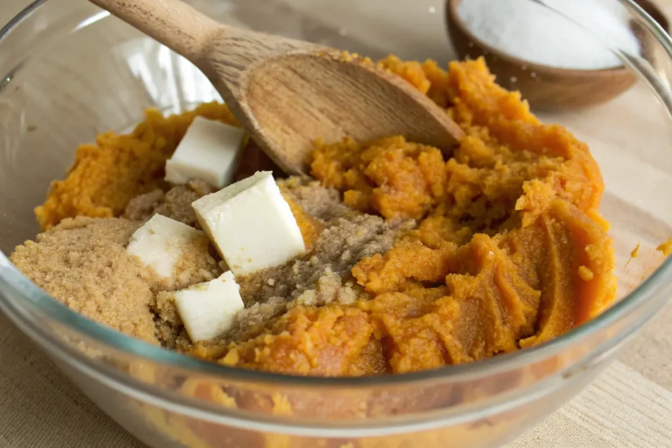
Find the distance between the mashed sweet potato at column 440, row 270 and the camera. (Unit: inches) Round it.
roughly 12 in
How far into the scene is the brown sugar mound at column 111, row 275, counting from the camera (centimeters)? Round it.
roughly 28 cm
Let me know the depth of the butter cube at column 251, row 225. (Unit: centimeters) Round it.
roughly 29 cm
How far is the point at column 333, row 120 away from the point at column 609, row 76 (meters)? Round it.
roughly 0.11 m
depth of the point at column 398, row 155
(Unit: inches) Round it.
roughly 13 in
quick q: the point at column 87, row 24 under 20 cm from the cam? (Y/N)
N
